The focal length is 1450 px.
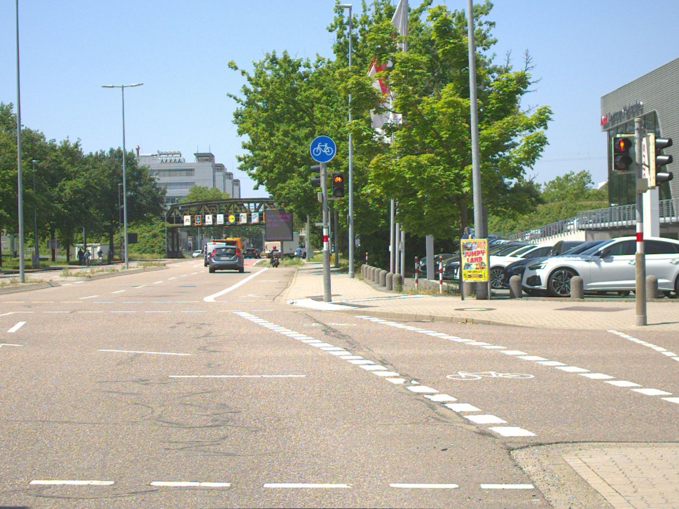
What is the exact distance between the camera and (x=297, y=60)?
65.5 metres

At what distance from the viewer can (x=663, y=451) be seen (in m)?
10.0

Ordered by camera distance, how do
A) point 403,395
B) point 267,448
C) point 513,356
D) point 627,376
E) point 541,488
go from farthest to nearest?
point 513,356 > point 627,376 > point 403,395 > point 267,448 > point 541,488

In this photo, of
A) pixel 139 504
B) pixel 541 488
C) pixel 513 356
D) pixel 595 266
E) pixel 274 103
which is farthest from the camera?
pixel 274 103

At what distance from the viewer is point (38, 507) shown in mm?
7897

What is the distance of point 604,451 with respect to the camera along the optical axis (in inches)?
394

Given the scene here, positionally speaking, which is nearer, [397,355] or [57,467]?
[57,467]

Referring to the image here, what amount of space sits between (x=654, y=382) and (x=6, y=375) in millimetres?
6650

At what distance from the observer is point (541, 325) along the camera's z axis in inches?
940

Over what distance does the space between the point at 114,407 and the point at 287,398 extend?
160 centimetres

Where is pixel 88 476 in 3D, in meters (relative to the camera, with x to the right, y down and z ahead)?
(-1.55, 1.36, 8.95)

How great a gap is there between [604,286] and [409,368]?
17.6 metres

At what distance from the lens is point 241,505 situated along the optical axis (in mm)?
8042

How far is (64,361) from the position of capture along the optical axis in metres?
16.8

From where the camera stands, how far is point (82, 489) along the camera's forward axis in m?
8.43

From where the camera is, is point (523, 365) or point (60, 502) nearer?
point (60, 502)

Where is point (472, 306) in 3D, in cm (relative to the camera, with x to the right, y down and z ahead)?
(250, 98, 2747)

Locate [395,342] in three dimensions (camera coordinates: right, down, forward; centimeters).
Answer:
(75, 118, 1964)

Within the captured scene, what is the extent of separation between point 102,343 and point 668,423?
10.3 metres

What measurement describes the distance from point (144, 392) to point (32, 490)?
200 inches

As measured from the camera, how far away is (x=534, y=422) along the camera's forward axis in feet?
37.5

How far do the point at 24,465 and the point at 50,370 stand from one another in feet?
21.7

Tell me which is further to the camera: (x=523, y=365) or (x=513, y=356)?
(x=513, y=356)
